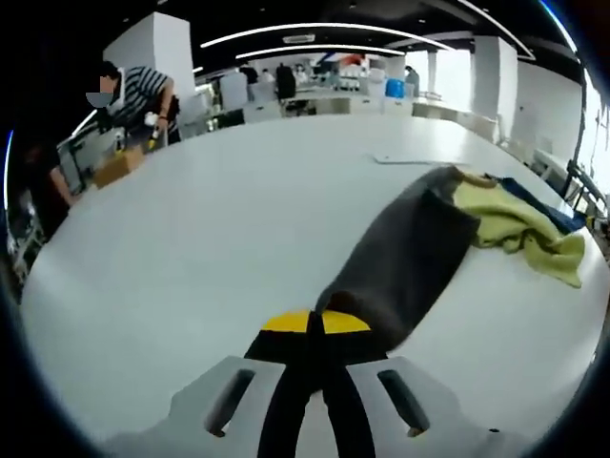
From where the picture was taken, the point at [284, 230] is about 10.3 inches away.
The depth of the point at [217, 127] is 83.1 inches.
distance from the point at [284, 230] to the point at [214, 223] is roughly 4.6 inches
